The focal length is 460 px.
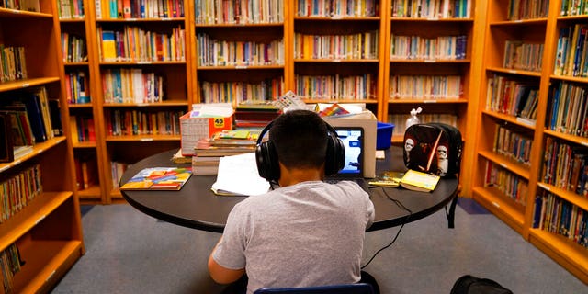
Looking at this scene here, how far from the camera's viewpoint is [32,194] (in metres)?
2.75

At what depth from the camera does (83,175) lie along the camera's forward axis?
13.4ft

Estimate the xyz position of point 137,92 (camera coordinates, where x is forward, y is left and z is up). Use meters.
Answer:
(3.92, 1.33, 0.46)

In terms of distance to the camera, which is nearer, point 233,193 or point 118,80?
point 233,193

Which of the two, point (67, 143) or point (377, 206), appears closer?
point (377, 206)

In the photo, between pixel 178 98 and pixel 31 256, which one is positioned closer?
pixel 31 256

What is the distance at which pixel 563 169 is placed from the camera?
299 centimetres

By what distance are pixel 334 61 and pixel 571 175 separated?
192cm

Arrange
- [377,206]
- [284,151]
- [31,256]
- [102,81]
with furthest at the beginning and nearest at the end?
[102,81] > [31,256] > [377,206] > [284,151]

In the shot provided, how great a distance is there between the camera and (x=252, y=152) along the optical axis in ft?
7.02

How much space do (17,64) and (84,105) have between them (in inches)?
49.0

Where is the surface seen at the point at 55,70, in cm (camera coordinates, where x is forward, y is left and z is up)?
(273, 141, 45)

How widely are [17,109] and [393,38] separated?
9.43ft

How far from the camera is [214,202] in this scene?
1767 millimetres

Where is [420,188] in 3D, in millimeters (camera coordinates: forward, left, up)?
(1890, -515, -170)

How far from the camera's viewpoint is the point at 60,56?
2727 mm

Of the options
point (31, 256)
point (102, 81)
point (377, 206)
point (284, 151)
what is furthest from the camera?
point (102, 81)

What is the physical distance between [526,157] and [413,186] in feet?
6.89

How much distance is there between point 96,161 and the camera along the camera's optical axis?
4.16 m

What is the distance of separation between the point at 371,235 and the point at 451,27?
2.12 metres

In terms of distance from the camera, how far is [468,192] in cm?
415

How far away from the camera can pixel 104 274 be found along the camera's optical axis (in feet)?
9.12

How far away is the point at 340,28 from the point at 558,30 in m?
1.75
